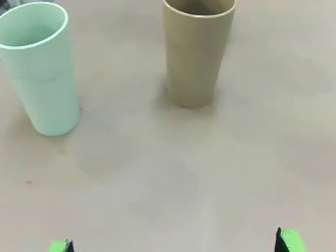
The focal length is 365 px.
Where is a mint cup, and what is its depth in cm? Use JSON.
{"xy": [39, 68], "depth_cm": 38.1}
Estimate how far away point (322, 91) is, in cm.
52.5
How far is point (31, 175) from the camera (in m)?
0.448
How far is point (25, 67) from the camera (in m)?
0.375
